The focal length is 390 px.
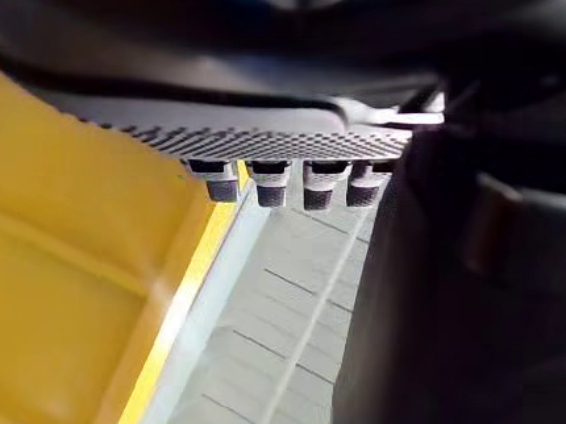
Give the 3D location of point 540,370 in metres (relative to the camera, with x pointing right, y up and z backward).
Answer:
(0.031, -0.019, -0.045)

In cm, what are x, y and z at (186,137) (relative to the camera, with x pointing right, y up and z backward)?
(-1.7, 1.3, -7.2)

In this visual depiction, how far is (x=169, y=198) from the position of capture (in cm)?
13.8

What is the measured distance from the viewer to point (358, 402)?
0.194 ft

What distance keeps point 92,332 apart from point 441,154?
12.5 centimetres

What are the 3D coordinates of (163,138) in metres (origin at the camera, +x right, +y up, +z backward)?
(-0.021, 0.012, -0.071)

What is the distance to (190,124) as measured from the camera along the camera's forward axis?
6.4 centimetres

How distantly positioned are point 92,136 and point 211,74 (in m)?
0.114

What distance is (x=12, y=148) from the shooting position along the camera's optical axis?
0.150 meters

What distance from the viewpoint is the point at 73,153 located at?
0.147 m

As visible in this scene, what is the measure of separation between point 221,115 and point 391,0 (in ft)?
0.090

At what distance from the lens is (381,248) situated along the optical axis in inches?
2.37

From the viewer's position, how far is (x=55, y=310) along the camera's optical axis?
13.3cm

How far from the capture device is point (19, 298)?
13.6cm

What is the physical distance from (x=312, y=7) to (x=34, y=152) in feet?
0.452

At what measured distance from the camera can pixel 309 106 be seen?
2.25 inches

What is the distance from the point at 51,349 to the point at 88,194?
0.180 feet
